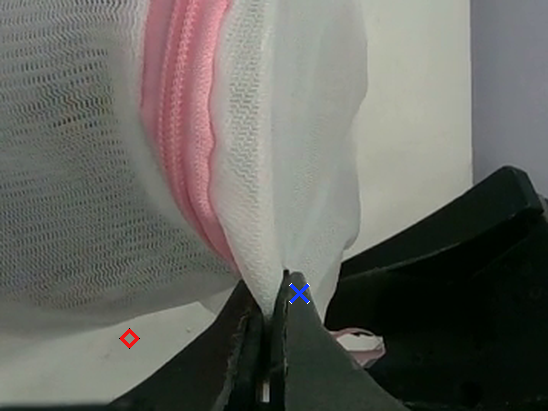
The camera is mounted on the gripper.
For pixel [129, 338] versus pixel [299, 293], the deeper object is pixel [129, 338].
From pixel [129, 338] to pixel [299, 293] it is 22.4 centimeters.
